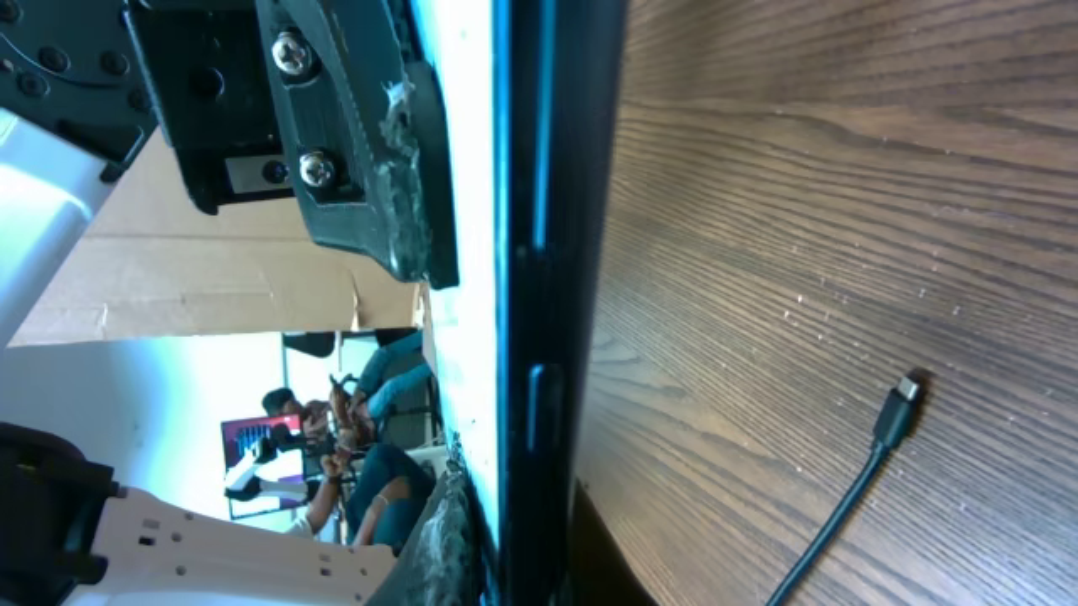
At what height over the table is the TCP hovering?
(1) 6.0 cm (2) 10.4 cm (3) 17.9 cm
3
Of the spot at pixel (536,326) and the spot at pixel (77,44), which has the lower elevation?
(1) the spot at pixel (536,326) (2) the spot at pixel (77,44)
1
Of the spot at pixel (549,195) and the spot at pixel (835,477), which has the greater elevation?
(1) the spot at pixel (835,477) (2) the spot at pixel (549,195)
2
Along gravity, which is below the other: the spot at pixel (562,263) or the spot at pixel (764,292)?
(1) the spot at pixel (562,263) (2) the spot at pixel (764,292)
2
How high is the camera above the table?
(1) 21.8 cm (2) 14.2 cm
1
